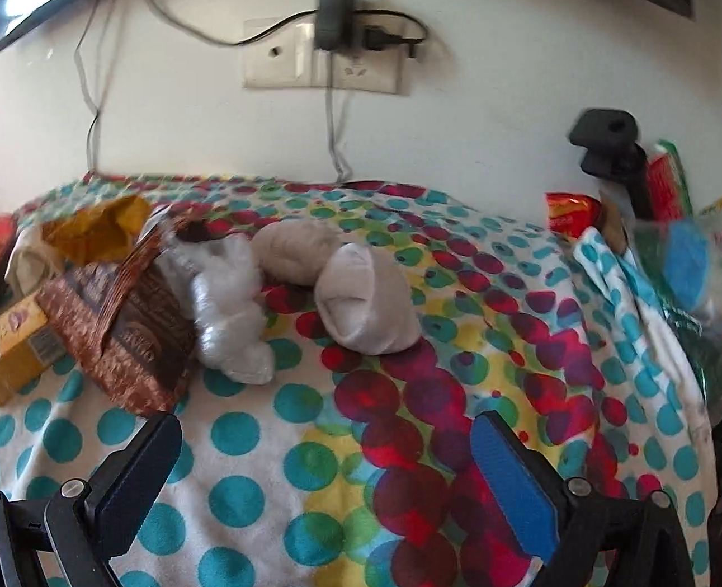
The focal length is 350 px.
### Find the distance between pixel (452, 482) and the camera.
134mm

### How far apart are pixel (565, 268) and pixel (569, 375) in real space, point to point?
121mm

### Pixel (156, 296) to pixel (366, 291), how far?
104mm

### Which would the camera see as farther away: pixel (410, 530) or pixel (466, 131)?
pixel (466, 131)

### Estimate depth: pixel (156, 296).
143mm

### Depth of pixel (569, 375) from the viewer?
179mm

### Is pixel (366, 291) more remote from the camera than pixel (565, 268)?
no

